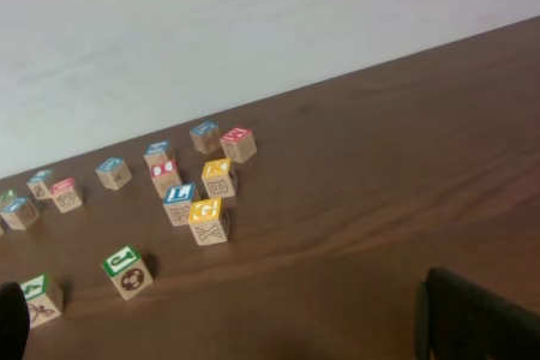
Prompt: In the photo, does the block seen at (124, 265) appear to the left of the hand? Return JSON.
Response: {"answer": true}

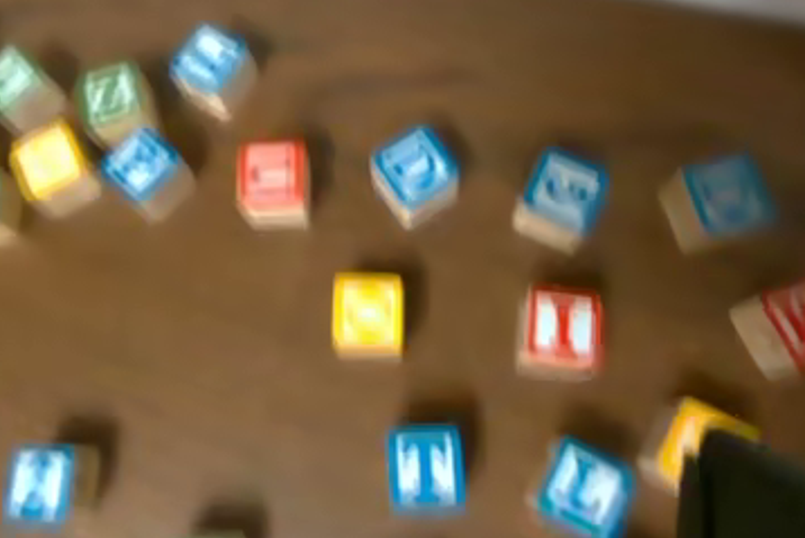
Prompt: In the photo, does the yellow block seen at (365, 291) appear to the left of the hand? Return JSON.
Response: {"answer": false}

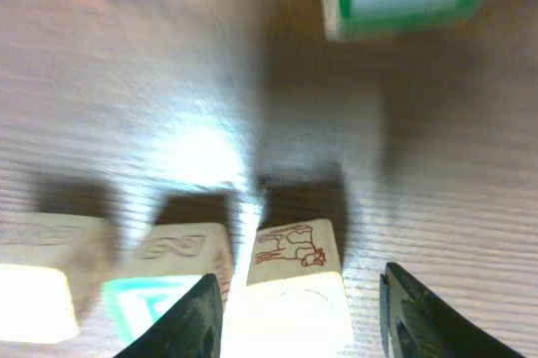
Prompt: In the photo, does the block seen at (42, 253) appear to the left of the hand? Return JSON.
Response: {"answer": true}

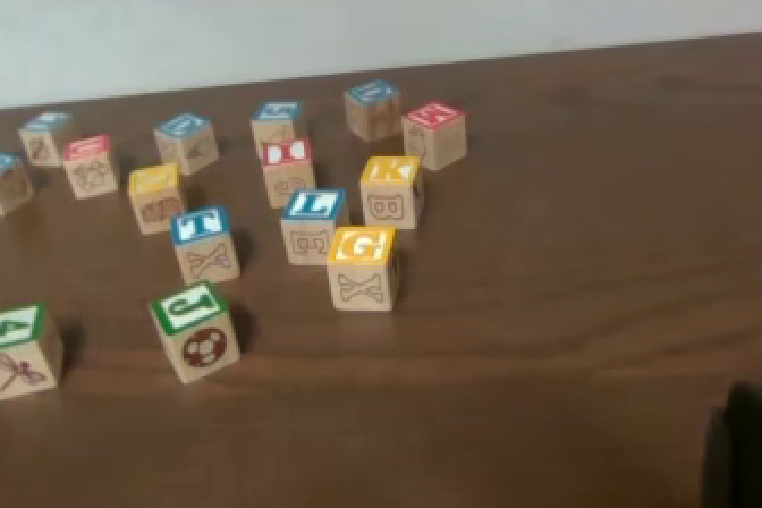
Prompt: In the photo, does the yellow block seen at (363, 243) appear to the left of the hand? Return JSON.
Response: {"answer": false}

